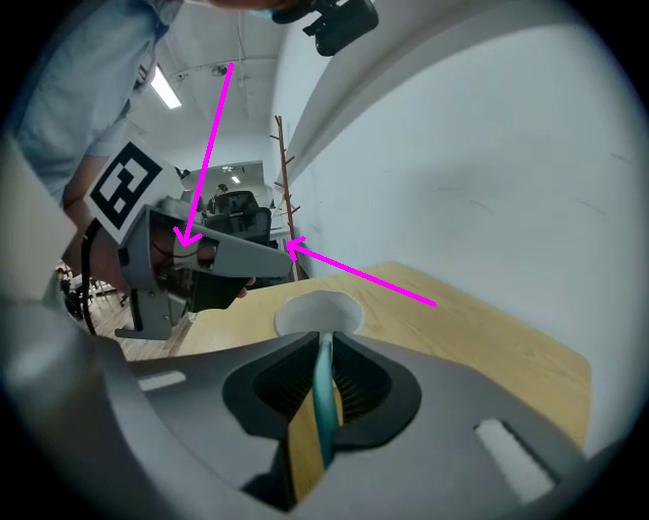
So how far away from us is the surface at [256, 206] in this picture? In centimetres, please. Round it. Approx. 108 cm.
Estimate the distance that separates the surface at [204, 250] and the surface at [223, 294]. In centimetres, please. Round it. Approx. 5 cm.
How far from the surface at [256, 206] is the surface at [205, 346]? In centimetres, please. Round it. Approx. 107 cm.
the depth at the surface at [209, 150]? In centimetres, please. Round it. Approx. 228 cm.
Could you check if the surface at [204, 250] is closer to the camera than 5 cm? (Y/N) N.
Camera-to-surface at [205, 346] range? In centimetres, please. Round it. Approx. 22 cm.
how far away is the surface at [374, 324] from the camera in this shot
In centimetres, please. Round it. Approx. 25 cm.
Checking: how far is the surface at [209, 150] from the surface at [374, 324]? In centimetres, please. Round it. Approx. 393 cm.
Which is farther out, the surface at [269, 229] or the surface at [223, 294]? The surface at [269, 229].
